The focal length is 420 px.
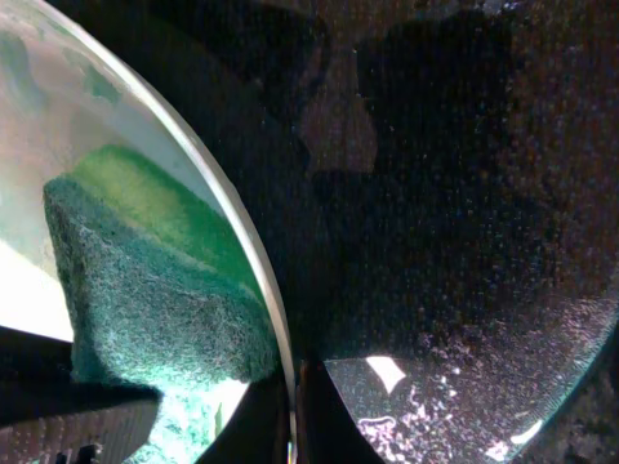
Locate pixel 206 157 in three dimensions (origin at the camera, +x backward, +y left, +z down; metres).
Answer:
(-0.094, 0.024, -0.017)

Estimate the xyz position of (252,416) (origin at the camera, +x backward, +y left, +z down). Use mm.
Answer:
(-63, 9, 28)

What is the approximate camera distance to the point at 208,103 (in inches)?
3.60

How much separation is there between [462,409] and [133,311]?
77 millimetres

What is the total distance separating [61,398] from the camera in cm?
8.0

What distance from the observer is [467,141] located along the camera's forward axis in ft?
0.260

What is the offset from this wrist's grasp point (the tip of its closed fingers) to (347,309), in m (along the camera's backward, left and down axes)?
(-0.001, -0.015, -0.017)

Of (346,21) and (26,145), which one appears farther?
(26,145)

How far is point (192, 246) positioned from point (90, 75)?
0.047 m

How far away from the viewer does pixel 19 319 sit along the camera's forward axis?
119 mm

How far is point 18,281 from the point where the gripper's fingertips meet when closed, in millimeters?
83

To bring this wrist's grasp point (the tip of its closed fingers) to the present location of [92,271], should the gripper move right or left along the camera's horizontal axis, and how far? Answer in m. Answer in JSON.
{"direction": "left", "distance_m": 0.041}

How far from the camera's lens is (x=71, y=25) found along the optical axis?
0.089 meters

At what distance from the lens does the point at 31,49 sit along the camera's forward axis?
0.093 meters

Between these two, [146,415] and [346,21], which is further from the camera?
[146,415]

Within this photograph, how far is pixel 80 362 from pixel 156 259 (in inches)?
1.29

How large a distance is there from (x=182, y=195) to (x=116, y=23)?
0.040 m

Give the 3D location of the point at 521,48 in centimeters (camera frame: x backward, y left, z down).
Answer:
(-7.3, -3.6, -3.1)

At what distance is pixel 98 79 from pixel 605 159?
104 millimetres

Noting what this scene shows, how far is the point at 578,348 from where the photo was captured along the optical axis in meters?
0.086

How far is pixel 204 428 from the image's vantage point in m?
0.105

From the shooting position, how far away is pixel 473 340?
3.63 inches

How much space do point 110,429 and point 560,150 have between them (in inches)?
4.18
